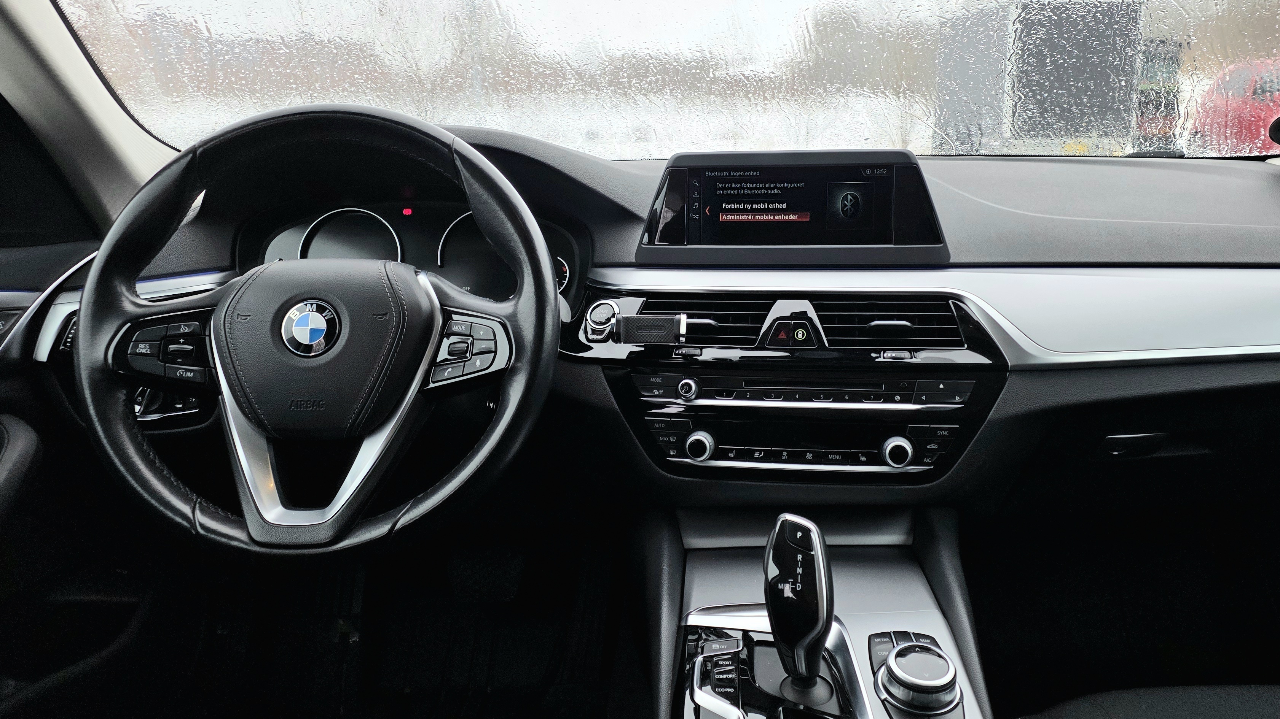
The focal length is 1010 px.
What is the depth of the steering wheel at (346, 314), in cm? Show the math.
Opposite edges: (75, 339), (557, 339)
True size: about 39.6 cm
Apparent size = 557 - 75 = 482 px
Depth = focal length * true size / apparent size = 1010 * 39.6 / 482 = 83.0 cm
